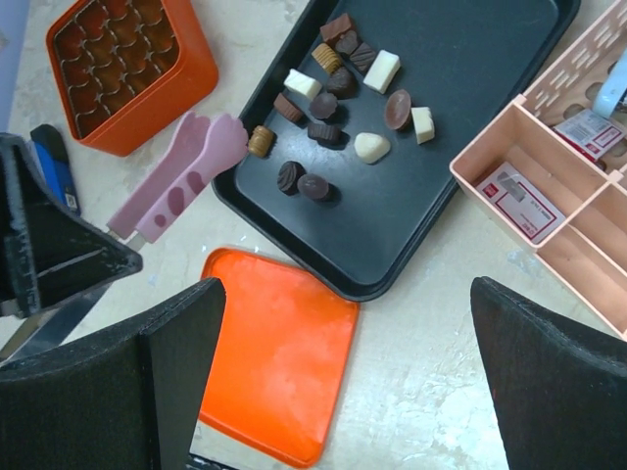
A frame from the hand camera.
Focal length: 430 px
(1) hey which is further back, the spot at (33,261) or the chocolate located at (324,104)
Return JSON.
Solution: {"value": "chocolate located at (324,104)"}
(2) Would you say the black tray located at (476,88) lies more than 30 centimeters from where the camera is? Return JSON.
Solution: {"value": true}
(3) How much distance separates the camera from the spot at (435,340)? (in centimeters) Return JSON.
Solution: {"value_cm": 37.1}
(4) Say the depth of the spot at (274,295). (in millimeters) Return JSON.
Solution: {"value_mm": 447}
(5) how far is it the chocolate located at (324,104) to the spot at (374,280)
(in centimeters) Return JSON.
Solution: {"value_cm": 18.3}
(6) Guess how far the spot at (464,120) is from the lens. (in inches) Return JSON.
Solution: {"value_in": 15.0}
